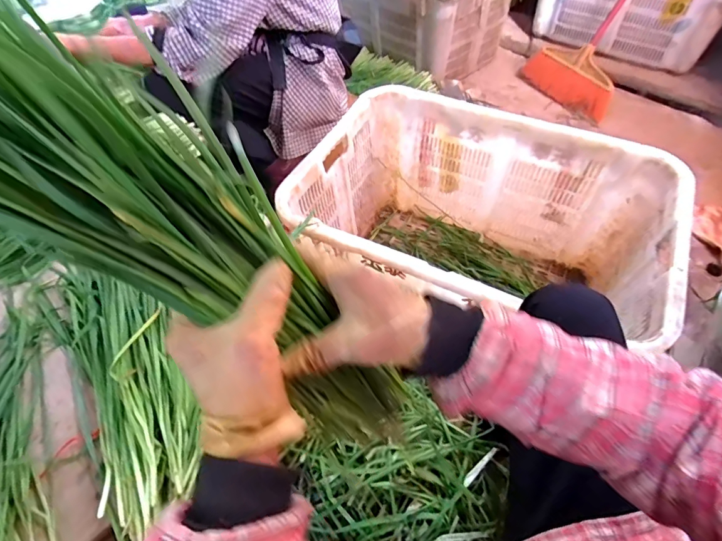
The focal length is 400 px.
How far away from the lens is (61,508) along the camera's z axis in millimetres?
422

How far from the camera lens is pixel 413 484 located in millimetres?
505

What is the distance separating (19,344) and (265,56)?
73.3 cm

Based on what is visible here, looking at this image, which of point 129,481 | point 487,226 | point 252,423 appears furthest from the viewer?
point 487,226

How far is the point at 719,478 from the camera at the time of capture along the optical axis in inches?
9.72

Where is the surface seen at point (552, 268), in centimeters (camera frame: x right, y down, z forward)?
(48.1, -0.6, 100.3)

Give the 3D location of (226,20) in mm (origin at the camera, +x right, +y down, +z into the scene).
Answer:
(-254, -473, 754)

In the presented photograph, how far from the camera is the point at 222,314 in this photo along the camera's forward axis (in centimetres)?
24.6

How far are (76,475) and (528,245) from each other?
3.292ft

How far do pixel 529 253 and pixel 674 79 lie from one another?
34.54 inches

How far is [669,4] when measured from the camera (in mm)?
1227

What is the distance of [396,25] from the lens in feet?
4.537

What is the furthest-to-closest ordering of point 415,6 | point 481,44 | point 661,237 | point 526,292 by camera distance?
point 481,44
point 415,6
point 526,292
point 661,237

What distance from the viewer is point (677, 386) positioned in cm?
27.7

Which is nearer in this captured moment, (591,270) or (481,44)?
(591,270)

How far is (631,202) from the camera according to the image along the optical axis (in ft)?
2.705

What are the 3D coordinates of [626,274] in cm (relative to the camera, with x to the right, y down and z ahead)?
(52.6, 0.8, 79.1)

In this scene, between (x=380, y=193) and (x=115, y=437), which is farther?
(x=380, y=193)

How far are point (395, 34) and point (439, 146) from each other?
0.708 meters

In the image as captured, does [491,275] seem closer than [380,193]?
Yes

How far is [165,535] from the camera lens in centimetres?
21.6

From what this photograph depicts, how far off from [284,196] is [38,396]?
45.6 cm

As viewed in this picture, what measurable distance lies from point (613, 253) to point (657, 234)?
0.192 m
